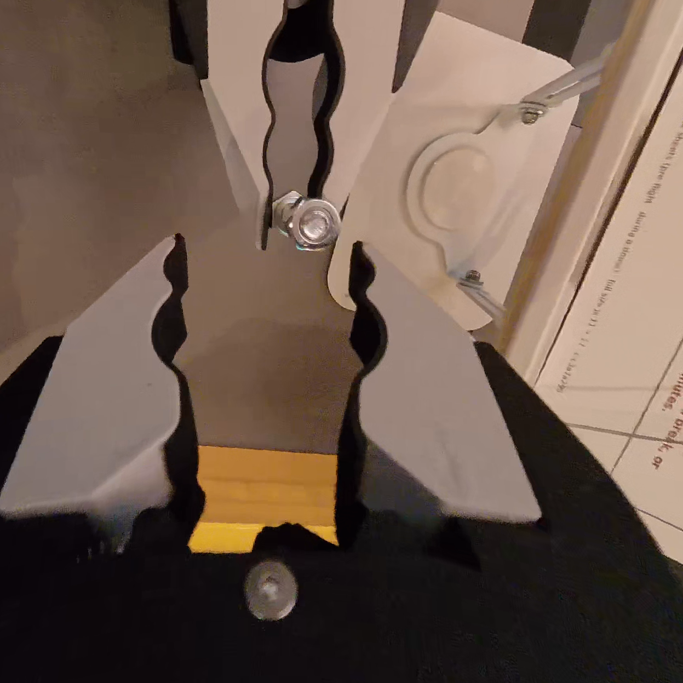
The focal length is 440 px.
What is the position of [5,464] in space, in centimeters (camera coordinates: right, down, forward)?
(-5.1, 1.9, 6.2)

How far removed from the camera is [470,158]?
0.35 meters

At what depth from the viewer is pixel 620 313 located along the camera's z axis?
0.21m

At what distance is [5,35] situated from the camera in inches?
8.58

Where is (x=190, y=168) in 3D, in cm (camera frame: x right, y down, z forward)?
(-10.8, -12.3, 28.7)

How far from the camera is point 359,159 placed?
6.35 inches

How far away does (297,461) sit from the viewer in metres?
0.40

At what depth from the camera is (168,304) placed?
97 mm

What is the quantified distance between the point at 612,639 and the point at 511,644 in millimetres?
14

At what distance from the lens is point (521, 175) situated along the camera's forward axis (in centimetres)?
37.7

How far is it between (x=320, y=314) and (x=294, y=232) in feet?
0.70

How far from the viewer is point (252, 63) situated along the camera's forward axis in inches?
5.28

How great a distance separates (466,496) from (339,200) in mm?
124

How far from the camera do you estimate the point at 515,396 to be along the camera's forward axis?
3.46 inches

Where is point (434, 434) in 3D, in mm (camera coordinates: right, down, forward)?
(14, 15, 78)
